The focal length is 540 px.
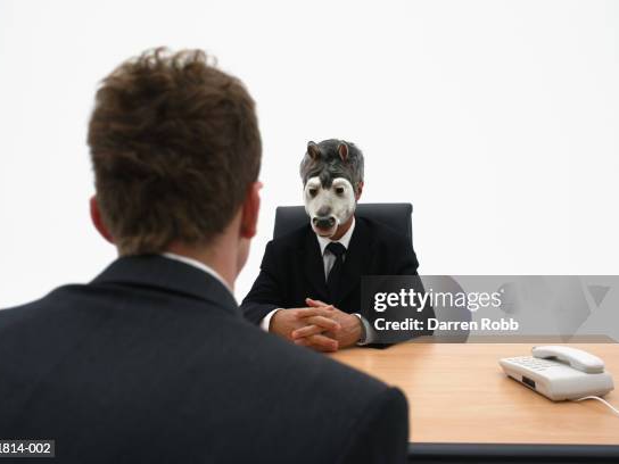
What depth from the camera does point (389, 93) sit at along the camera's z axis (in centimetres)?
357

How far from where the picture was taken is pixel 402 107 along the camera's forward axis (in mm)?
3567

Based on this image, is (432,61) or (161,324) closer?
(161,324)

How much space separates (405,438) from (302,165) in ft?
4.51

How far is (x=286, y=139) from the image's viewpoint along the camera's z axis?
3619 mm

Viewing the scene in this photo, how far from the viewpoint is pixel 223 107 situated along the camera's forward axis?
673 millimetres

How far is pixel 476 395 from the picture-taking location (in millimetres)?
1249

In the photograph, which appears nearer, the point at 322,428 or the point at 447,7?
the point at 322,428

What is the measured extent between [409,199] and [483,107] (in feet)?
2.49

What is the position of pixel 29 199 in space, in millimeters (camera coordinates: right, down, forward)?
(-1980, -229, 3742)

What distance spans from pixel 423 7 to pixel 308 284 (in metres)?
2.39

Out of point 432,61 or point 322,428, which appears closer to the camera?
point 322,428

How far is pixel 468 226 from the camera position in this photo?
11.7 feet

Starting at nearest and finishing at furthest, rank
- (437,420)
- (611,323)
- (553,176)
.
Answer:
(437,420)
(611,323)
(553,176)

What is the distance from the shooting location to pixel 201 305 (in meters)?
0.61

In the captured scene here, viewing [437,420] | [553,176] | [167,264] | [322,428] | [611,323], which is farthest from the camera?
[553,176]

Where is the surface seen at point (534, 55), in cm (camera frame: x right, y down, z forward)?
(144, -113, 346)

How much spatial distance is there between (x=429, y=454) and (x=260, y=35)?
10.4 ft

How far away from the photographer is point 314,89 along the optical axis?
3601mm

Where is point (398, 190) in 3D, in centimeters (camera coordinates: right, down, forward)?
(59, -28, 359)

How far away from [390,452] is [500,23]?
3.52 metres

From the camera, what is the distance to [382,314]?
175cm

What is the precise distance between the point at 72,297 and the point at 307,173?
4.13 ft
